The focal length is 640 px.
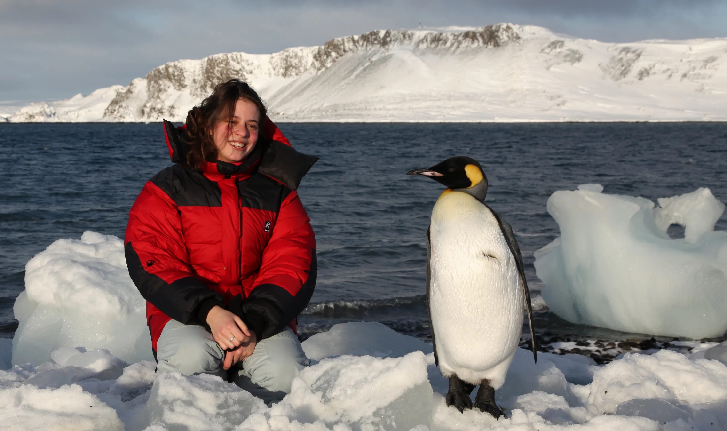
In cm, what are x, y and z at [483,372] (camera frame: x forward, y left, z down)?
(270, -50, 66)

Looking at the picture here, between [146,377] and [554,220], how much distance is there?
866cm

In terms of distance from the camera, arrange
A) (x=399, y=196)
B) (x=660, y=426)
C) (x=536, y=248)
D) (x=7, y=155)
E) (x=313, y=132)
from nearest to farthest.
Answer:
1. (x=660, y=426)
2. (x=536, y=248)
3. (x=399, y=196)
4. (x=7, y=155)
5. (x=313, y=132)

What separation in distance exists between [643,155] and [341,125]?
5706 centimetres

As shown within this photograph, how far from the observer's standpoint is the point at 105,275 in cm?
435

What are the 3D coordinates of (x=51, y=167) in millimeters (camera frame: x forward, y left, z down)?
(20516, 9961, -1535)

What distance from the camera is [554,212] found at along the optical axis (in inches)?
232

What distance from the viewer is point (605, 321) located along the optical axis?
18.5ft

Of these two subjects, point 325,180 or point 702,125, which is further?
point 702,125

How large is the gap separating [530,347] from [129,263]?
341 centimetres

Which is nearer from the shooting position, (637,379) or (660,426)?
(660,426)

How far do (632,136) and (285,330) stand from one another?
46235mm

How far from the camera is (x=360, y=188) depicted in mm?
14812

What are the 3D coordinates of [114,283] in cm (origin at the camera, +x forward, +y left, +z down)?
(428, 166, 45)

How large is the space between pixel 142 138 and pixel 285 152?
48179 millimetres

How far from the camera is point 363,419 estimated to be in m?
2.23

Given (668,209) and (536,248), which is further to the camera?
(536,248)

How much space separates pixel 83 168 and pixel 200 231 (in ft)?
63.8

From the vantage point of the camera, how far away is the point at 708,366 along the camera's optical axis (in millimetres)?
2842

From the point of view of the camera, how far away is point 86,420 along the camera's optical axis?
2096 mm

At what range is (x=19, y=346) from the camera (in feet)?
13.7

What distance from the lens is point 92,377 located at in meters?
3.00

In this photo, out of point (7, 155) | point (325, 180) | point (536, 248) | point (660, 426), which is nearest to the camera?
point (660, 426)
